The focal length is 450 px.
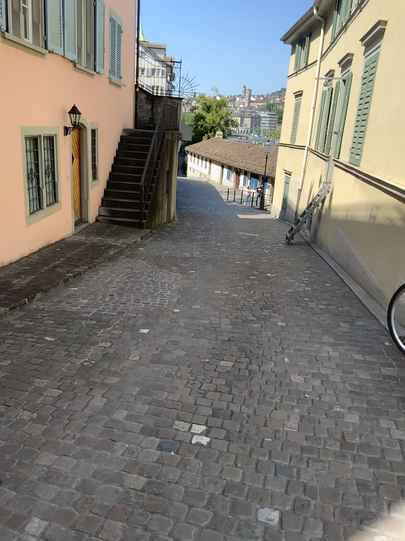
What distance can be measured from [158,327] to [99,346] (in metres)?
0.63

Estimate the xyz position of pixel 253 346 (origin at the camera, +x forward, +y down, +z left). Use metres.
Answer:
(3.78, 0.65, -0.42)

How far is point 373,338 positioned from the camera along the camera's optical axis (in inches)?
158

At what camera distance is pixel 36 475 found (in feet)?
7.00

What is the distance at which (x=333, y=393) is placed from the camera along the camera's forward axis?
3.04m

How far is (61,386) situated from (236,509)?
149cm

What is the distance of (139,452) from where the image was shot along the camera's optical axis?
2344mm

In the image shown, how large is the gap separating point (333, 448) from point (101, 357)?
183 cm

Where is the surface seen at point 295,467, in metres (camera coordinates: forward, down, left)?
(2.29, 1.00, -0.47)

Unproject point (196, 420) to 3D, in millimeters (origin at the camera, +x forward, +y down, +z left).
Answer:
(2654, 890, 42)

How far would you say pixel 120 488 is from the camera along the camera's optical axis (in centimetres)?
208

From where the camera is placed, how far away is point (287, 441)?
8.18ft

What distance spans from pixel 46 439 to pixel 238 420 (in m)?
1.08

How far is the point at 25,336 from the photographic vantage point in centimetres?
380

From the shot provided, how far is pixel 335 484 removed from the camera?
218 centimetres

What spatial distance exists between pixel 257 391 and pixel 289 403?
24 cm

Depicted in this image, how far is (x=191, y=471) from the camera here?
221 centimetres
